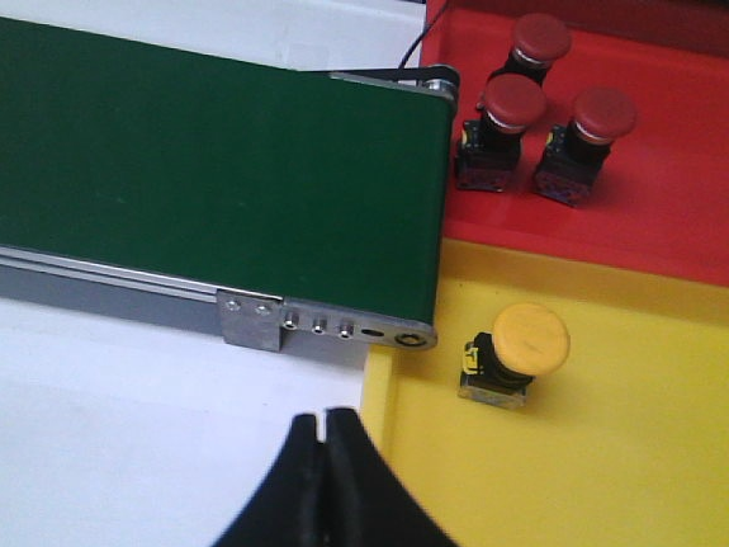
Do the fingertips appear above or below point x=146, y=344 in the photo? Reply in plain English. In the photo, the fingertips are below point x=146, y=344.
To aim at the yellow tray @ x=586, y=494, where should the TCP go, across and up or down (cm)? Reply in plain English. Shift 14.2cm right and 15.5cm down.
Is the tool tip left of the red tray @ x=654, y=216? Yes.
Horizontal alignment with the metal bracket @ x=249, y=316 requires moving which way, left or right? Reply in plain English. From what I can see, left.
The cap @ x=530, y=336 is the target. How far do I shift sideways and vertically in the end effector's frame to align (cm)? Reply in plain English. Move the gripper 9.8cm right and 5.6cm down.
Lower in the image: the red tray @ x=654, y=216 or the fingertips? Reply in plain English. The fingertips are lower in the image.
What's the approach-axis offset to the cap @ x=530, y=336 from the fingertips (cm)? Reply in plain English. 17.8cm from the fingertips.
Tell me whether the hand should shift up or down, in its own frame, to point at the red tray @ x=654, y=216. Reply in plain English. It's down in the gripper's frame.
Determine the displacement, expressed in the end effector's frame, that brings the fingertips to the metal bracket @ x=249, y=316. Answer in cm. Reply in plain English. Go 4.2cm left, 5.8cm down and 20.6cm forward.
